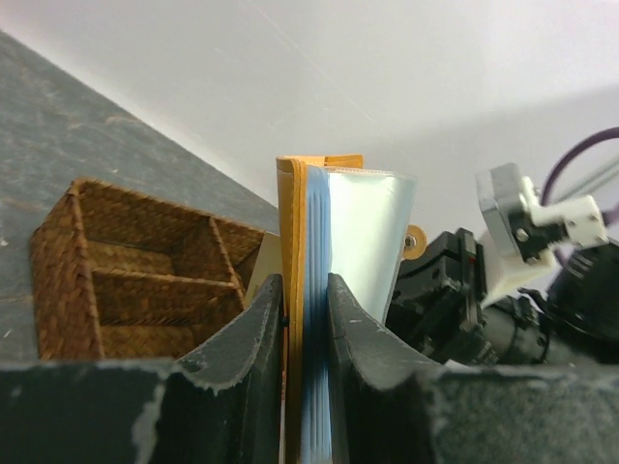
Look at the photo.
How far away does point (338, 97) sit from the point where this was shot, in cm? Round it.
~70 cm
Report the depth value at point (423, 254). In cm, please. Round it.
~28 cm
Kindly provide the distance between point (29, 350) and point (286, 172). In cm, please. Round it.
~30 cm
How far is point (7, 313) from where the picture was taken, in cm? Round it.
~31 cm
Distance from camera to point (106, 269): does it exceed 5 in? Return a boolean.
True
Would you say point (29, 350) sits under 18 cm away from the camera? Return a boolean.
False
